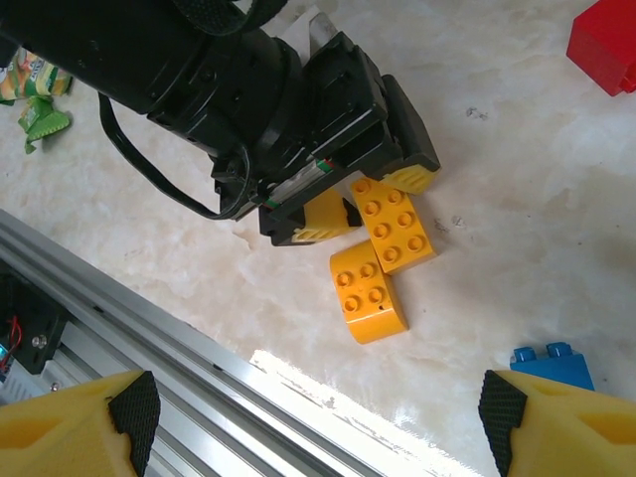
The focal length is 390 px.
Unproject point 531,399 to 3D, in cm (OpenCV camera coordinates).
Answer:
(4.0, 3.0, 7.3)

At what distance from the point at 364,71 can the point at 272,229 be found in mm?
94

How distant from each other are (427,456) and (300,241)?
0.479 feet

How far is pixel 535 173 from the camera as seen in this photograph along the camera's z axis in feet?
0.743

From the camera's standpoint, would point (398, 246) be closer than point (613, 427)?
No

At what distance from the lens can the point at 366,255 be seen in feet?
0.799

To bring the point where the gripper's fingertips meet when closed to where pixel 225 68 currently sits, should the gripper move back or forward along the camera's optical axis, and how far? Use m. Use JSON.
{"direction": "forward", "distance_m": 0.047}

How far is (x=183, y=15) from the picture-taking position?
0.126 m

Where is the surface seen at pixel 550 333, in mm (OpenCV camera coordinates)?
(126, 49, 210)

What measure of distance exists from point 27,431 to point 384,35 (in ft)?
0.995

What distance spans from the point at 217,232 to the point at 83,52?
207mm

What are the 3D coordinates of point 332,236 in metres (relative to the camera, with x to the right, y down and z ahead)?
(0.009, -0.004, 0.252)

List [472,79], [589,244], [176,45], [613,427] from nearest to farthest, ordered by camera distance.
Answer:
1. [613,427]
2. [176,45]
3. [589,244]
4. [472,79]

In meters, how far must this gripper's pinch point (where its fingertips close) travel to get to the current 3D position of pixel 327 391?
0.177

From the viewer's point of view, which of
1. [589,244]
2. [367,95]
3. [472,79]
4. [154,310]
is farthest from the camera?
[154,310]

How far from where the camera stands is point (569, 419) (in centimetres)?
6.6

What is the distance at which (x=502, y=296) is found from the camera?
0.731 ft

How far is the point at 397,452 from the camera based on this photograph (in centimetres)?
23.3

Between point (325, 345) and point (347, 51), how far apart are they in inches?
7.08

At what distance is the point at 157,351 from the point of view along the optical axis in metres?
0.333

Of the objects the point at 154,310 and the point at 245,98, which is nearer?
the point at 245,98

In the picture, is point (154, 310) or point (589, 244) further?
point (154, 310)

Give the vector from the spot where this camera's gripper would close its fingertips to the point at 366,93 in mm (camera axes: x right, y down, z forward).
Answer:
(19, -95, 63)

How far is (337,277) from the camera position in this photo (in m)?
0.246

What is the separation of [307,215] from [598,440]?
176mm

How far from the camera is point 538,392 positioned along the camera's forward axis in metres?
0.077

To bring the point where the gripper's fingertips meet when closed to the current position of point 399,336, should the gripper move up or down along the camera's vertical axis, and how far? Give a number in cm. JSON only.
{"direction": "down", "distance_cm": 2.3}
